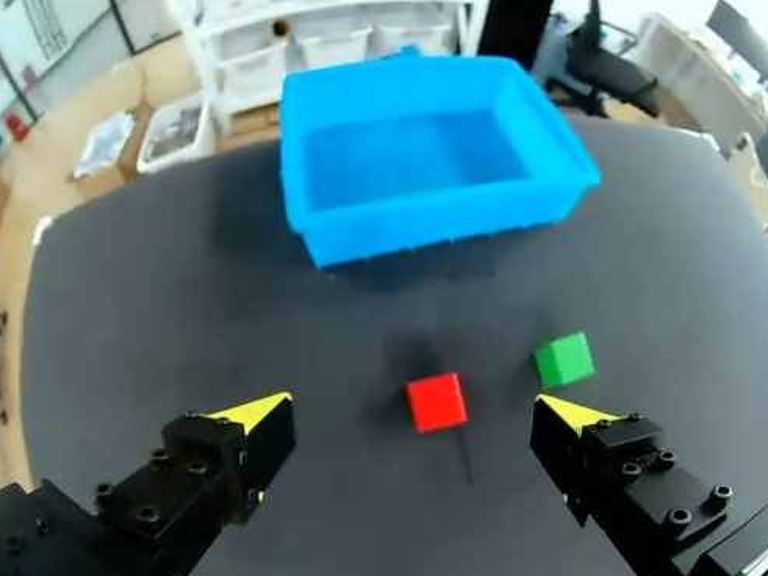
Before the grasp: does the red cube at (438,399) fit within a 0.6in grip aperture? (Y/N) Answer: N
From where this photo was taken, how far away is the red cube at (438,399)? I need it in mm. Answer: 188mm
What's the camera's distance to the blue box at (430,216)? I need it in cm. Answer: 21.7cm
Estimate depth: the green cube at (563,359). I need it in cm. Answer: 20.5cm
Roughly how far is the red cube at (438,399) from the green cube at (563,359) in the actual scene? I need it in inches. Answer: 3.6in
